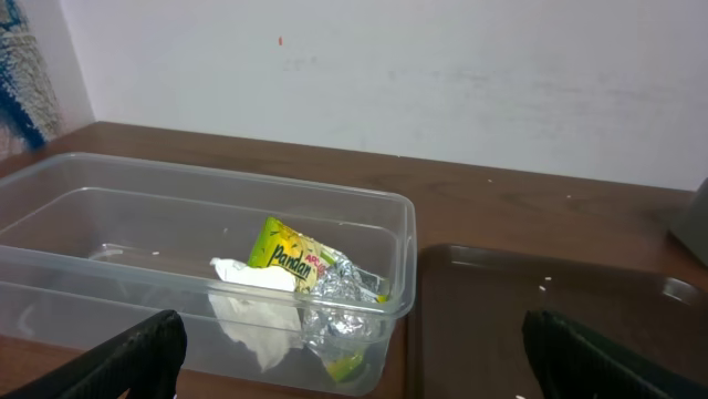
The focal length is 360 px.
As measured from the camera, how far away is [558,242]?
0.432m

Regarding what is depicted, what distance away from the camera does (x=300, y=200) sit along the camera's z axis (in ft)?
1.025

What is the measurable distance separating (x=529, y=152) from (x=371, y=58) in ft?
0.976

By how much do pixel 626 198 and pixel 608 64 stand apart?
0.661ft

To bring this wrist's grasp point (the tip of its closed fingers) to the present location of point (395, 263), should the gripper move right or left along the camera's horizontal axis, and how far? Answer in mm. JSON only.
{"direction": "right", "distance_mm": 32}

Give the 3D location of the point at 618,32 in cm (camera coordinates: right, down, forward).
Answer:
(36.2, -23.1, 49.0)

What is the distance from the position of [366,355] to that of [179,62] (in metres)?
0.566

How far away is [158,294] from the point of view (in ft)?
0.705

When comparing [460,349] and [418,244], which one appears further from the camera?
[418,244]

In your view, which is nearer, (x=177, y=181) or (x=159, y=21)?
(x=177, y=181)

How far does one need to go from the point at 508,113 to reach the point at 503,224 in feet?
0.664

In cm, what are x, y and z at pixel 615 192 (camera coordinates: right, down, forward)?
(40.8, -1.3, 56.0)

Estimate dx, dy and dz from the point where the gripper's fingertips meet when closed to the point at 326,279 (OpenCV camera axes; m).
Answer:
(-0.024, 0.032, 0.202)

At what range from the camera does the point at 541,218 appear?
47.5 centimetres

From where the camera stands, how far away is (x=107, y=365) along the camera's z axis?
67 mm

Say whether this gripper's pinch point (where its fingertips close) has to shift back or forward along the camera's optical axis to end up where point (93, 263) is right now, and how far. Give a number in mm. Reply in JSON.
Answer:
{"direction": "forward", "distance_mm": 111}

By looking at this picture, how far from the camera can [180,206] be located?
0.336 m

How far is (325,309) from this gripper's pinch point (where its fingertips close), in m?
0.112

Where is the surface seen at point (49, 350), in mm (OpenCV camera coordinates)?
(-223, 109, 258)

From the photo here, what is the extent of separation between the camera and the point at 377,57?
54.4 centimetres

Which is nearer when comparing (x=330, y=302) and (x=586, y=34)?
(x=330, y=302)

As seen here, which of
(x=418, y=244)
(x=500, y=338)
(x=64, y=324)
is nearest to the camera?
(x=64, y=324)

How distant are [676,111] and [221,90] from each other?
70.7cm

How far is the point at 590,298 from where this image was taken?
0.344m

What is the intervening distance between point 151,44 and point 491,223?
1.938 feet

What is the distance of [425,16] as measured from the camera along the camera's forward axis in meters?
0.509

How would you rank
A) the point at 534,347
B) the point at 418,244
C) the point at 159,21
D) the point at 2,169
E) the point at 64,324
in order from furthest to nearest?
the point at 159,21
the point at 2,169
the point at 418,244
the point at 64,324
the point at 534,347
